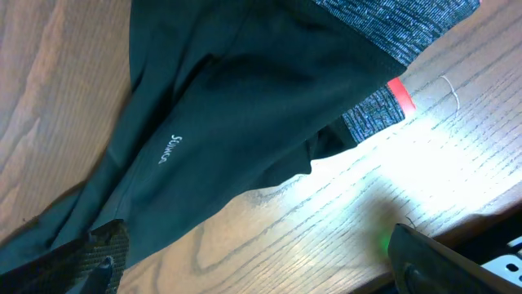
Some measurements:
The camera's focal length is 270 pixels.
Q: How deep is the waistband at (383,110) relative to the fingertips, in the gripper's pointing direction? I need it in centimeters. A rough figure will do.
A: 10 cm ahead.
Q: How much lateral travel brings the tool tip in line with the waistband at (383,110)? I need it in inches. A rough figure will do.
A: 3 in right, roughly.
